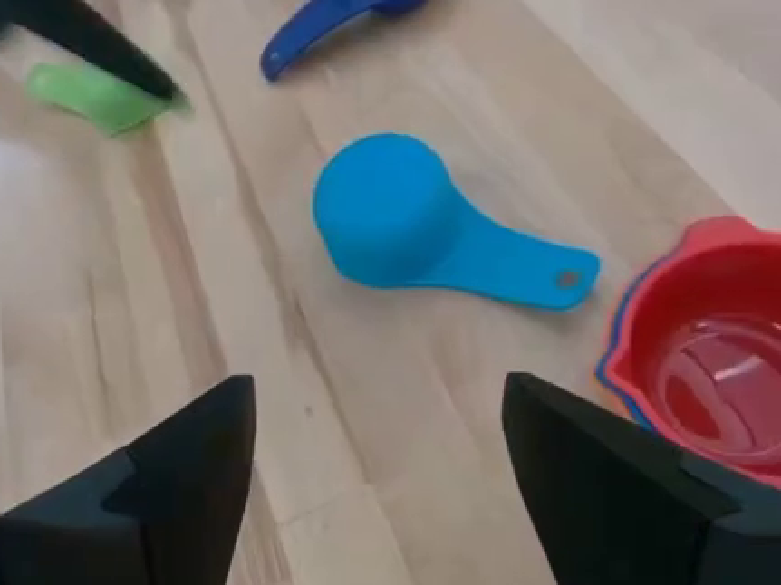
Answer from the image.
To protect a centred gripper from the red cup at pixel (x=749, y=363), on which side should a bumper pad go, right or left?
right

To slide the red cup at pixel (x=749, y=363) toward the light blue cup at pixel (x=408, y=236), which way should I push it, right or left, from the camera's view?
left

